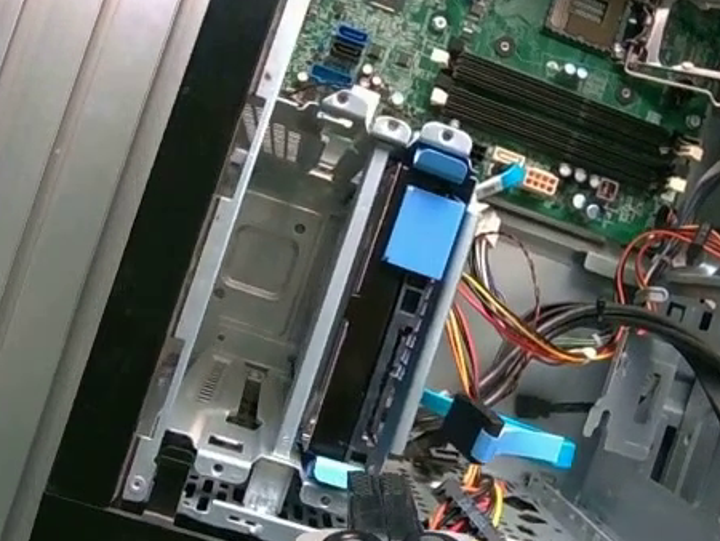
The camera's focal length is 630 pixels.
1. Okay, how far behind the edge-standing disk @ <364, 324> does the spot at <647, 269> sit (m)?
Just about 0.154 m.
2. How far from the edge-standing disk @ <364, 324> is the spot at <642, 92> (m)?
That's roughly 0.249 m.
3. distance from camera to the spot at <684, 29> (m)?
Roughly 0.360 m.
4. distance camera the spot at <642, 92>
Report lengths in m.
About 0.360 m from the camera.
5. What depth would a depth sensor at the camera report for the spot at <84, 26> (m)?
Around 0.339 m.
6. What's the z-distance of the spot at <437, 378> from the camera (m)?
Depth: 0.369 m.
